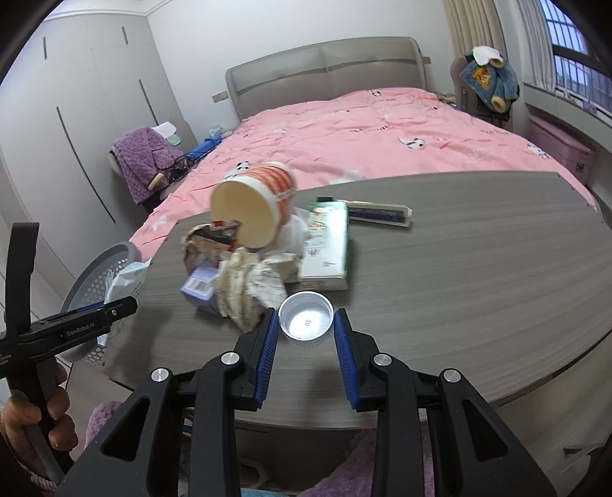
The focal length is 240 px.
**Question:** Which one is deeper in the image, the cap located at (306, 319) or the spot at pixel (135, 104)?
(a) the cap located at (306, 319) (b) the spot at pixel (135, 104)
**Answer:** b

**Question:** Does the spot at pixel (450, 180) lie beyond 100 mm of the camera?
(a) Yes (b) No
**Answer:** a

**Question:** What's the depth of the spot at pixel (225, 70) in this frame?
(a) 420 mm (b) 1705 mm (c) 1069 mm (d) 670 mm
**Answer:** b

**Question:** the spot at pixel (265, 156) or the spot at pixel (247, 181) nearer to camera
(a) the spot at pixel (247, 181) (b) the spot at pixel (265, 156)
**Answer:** a

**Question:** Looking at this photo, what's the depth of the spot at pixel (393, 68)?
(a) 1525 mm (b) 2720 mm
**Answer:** a

